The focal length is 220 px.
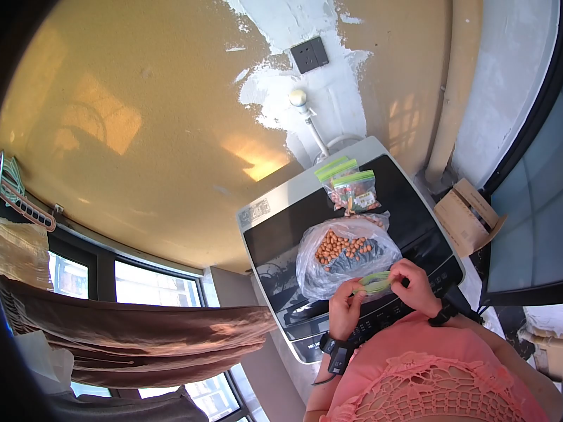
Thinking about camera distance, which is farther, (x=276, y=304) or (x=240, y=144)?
(x=276, y=304)

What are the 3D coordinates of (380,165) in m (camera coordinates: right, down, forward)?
(0.622, -0.292, 1.245)

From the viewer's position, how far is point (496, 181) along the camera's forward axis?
820 millimetres

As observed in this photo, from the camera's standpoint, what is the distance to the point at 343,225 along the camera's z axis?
484 millimetres

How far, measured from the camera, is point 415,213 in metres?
1.254

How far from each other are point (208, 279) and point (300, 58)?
4.200 ft

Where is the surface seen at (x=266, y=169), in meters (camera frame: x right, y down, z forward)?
(-0.059, -0.152, 0.795)

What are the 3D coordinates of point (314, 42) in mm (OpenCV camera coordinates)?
(64, -432, 422)

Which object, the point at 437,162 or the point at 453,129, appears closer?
the point at 453,129

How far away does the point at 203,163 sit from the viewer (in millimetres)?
658

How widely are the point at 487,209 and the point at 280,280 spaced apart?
50.62 inches

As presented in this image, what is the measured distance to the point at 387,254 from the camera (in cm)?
48.0

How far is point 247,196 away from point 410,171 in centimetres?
104.4

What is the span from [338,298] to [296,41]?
1.986 feet

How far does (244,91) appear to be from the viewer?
0.507 meters

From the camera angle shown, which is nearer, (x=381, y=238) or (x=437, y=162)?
(x=381, y=238)

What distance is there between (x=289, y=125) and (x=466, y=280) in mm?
1388

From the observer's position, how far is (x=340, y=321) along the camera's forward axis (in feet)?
1.188

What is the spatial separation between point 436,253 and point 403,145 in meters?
0.573

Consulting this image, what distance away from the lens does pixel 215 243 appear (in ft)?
3.654

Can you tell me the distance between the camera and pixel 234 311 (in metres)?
0.501

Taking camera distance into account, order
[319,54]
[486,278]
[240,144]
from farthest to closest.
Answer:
[486,278] → [240,144] → [319,54]

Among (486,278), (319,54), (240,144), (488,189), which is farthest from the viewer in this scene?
(488,189)
